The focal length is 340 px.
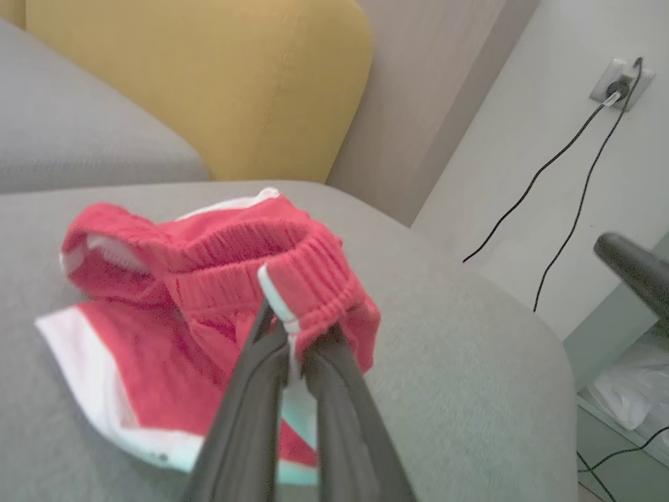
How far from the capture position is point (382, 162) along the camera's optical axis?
2.692 ft

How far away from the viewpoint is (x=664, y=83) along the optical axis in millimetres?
737

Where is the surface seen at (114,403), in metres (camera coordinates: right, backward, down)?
(-0.089, -0.125, 0.062)

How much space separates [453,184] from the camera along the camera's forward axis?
97.7 centimetres

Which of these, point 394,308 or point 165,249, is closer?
point 165,249

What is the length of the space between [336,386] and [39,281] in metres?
0.20

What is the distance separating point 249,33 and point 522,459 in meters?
0.67

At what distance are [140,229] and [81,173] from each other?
36.2 centimetres

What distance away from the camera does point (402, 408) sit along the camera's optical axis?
22.5 cm

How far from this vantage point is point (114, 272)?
17.7 cm

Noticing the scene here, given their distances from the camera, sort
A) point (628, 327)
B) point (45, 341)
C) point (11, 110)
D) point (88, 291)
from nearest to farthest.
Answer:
point (45, 341)
point (88, 291)
point (11, 110)
point (628, 327)

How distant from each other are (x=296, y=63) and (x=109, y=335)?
560 millimetres

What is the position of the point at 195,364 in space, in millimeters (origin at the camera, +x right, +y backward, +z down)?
(-67, -156, 55)

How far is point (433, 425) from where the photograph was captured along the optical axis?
227 mm

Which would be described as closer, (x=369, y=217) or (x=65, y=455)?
(x=65, y=455)

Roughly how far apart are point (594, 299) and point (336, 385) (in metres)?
1.00

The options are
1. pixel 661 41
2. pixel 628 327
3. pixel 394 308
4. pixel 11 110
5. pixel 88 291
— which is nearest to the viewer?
pixel 88 291

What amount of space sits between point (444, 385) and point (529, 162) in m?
0.79

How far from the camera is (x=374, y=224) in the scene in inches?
21.42

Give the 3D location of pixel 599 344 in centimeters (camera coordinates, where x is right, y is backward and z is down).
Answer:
(63.3, -85.4, 22.4)

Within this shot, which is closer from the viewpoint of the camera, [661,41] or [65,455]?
[65,455]

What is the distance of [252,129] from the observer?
2.008 feet

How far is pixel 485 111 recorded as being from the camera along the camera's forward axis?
0.90 m
